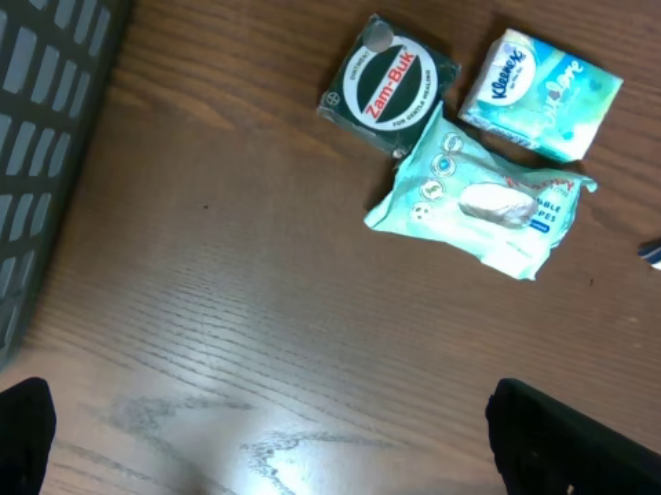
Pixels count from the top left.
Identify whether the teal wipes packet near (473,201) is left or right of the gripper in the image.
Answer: right
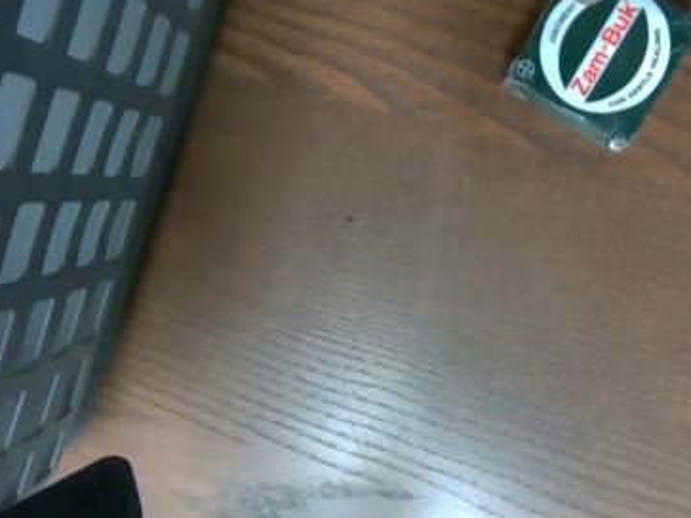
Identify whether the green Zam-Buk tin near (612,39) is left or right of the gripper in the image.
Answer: right
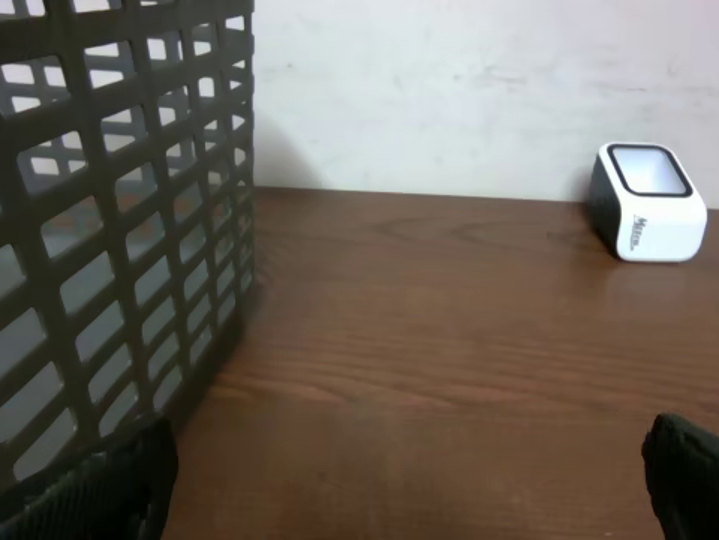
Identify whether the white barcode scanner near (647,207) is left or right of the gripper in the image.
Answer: right
